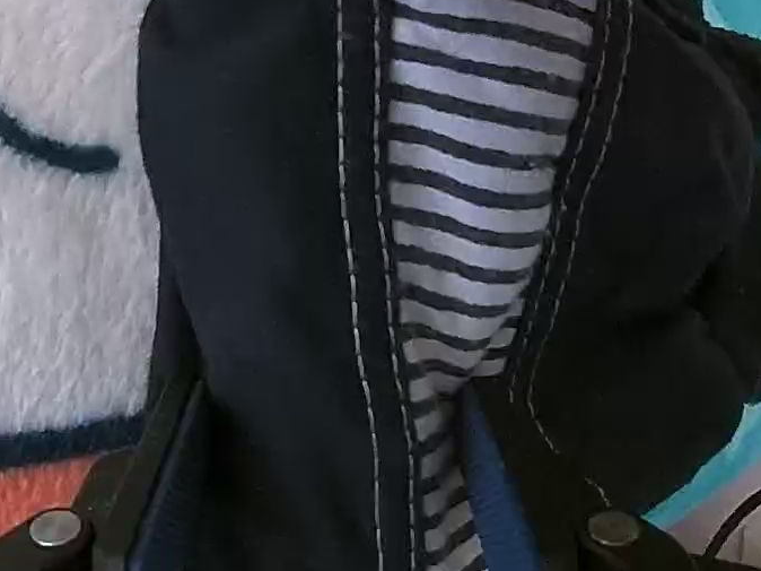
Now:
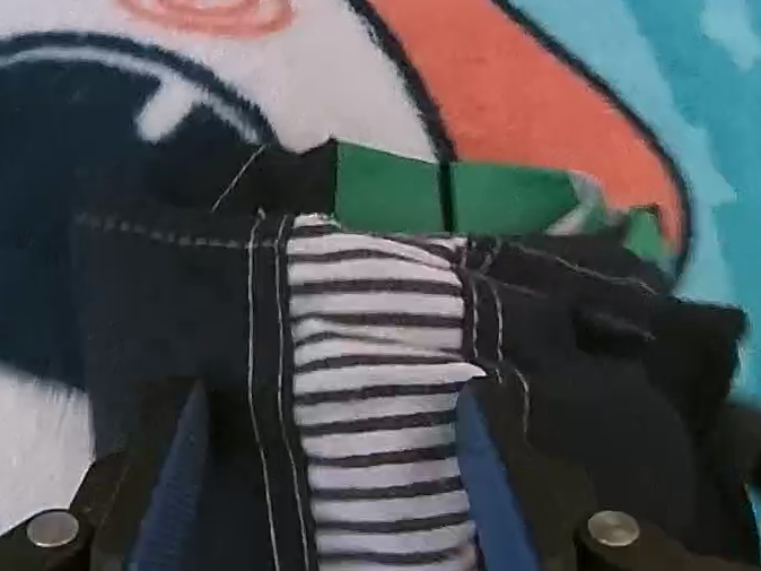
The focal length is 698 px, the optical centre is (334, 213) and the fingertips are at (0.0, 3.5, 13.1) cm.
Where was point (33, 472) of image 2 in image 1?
[50, 21]
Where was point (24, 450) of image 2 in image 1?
out of view
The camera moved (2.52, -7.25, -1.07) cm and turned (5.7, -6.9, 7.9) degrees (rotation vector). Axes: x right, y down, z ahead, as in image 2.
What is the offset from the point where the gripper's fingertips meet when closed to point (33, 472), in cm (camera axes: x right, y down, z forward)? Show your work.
Match in image 1: (50, 21)
Lens distortion: too large to triangulate
Depth by eye ≈ 13.6 cm
Right of the camera ≈ -6.6 cm
Down from the camera ≈ 5.7 cm
From the fingertips = (right, down, depth) - fingertips = (-6.6, 5.7, 13.6) - (0.0, 3.5, 13.1) = (-6.6, 2.2, 0.5) cm
Would closing now pinch that exact spot? no
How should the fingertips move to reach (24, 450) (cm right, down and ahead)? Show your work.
Match in image 1: out of view, so can't triangulate
Depth by eye ≈ 13.7 cm
Right of the camera ≈ -6.9 cm
Down from the camera ≈ 5.2 cm
From the fingertips = (right, down, depth) - fingertips = (-6.9, 5.2, 13.7) - (0.0, 3.5, 13.1) = (-6.9, 1.7, 0.6) cm
Would closing now pinch that exact spot? no
